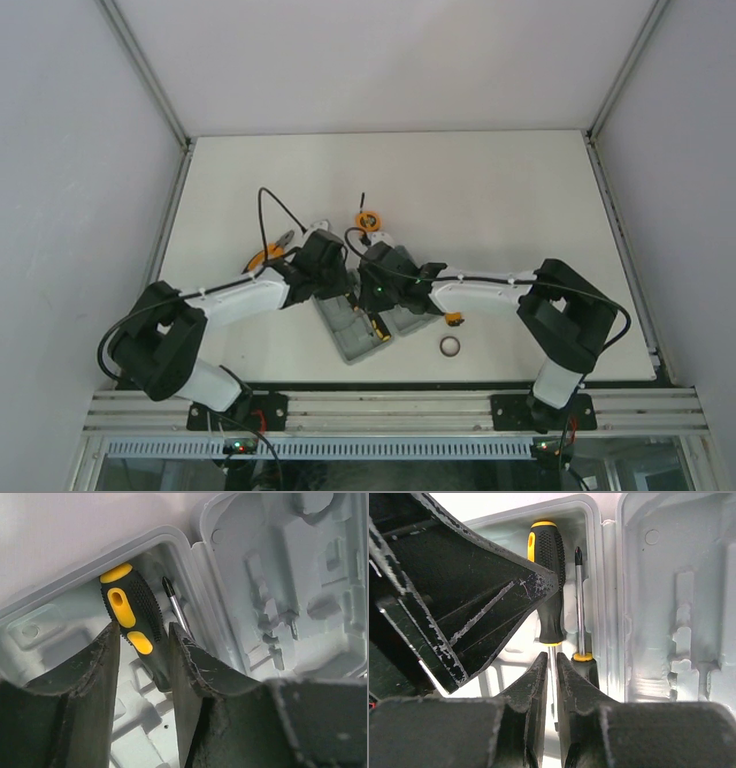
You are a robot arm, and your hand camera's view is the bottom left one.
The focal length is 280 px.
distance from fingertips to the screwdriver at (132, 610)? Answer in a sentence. The Euclidean distance from the gripper fingertips to the screwdriver at (132, 610) is 0.014 metres.
